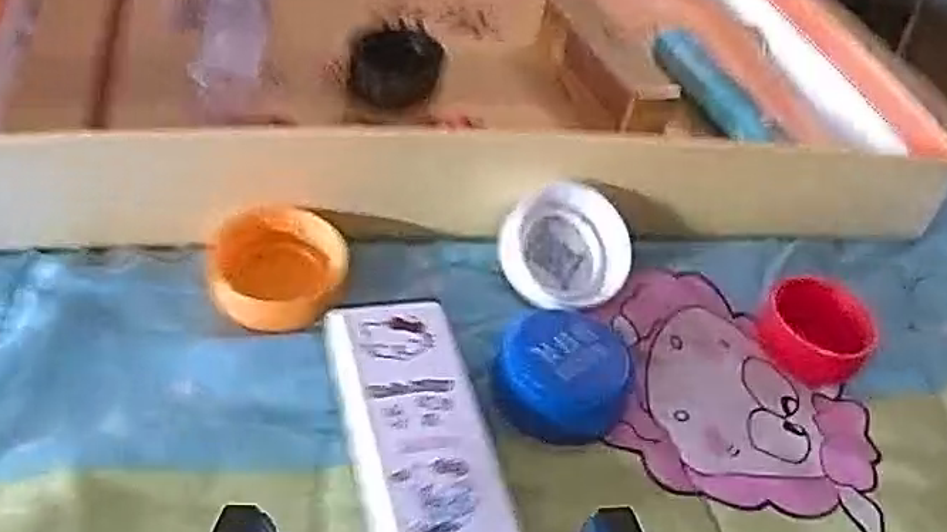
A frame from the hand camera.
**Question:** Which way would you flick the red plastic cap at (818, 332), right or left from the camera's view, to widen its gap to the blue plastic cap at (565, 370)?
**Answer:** Right.

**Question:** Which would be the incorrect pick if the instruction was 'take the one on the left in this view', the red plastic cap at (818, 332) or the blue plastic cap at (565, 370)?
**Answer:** The red plastic cap.

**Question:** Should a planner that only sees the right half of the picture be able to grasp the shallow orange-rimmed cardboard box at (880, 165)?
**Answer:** Yes.

